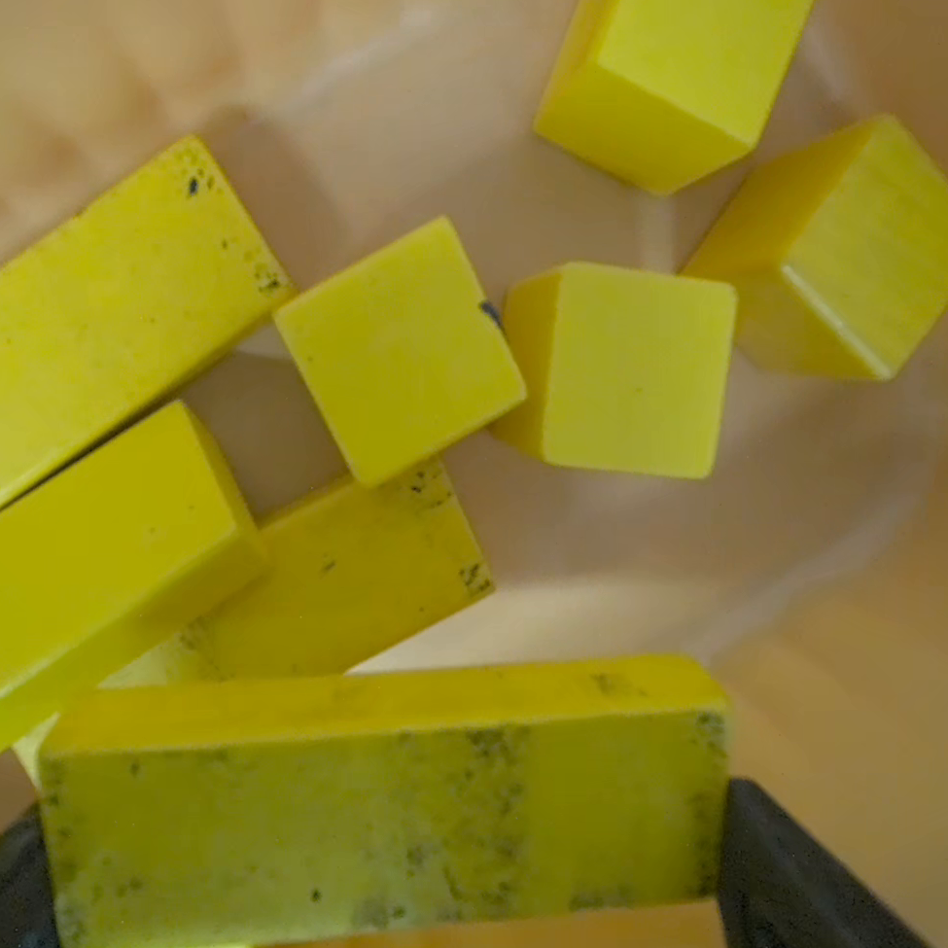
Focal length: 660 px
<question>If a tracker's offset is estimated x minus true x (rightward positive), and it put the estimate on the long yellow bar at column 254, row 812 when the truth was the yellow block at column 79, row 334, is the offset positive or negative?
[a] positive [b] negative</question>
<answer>a</answer>
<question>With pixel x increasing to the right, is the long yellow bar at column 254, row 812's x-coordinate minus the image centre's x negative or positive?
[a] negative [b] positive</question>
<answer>a</answer>
